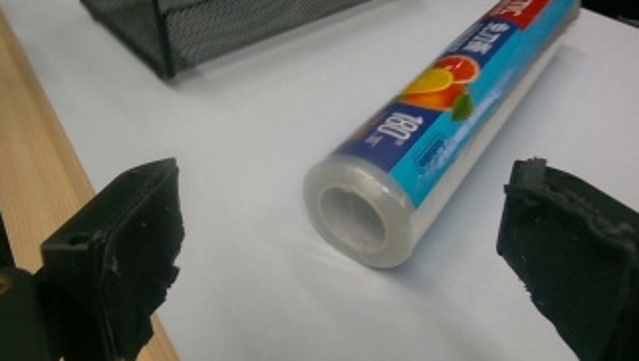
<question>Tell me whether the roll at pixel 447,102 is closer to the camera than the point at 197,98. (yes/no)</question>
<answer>Yes</answer>
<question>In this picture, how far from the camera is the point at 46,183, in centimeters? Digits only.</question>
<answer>26.7</answer>
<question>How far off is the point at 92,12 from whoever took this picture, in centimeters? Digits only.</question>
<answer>38.4</answer>
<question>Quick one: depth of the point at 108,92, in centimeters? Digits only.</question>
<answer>31.1</answer>
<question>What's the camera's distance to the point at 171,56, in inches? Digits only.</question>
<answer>11.9</answer>
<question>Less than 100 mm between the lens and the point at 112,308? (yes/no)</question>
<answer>Yes</answer>
